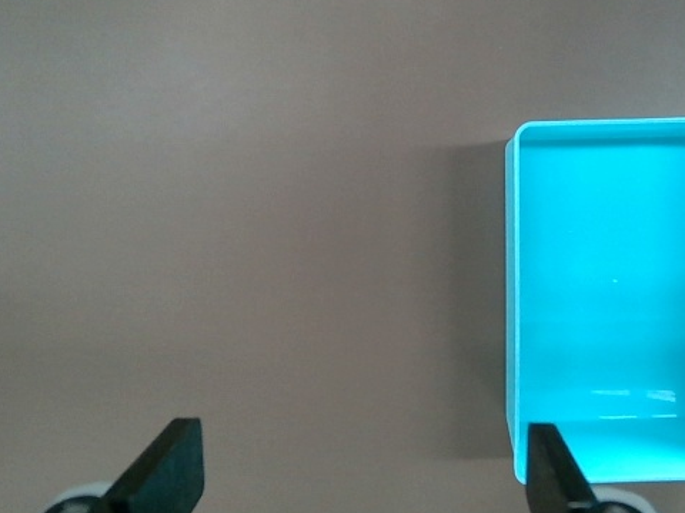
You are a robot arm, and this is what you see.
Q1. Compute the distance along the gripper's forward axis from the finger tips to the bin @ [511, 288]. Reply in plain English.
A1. The forward offset of the bin @ [511, 288] from the gripper's fingertips along the approach axis is 36.4 cm.

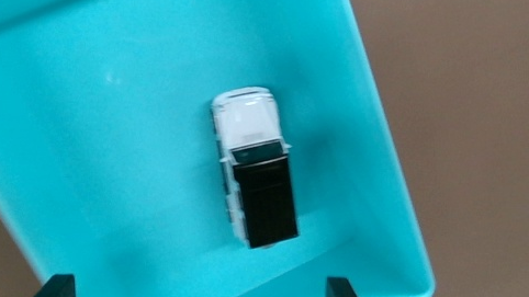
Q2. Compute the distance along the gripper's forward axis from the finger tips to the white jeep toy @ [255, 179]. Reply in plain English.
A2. The forward offset of the white jeep toy @ [255, 179] from the gripper's fingertips along the approach axis is 17.0 cm.

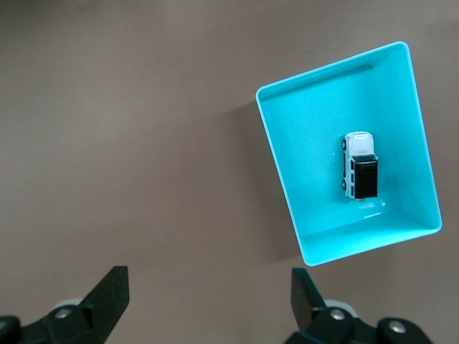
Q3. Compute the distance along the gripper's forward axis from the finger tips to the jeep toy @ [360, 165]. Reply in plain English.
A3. The forward offset of the jeep toy @ [360, 165] from the gripper's fingertips along the approach axis is 34.7 cm.

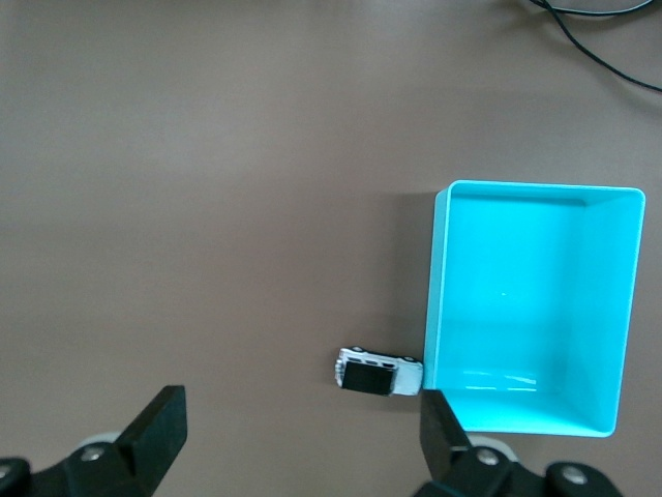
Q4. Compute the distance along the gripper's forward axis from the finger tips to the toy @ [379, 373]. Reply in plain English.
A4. The forward offset of the toy @ [379, 373] from the gripper's fingertips along the approach axis is 38.8 cm.

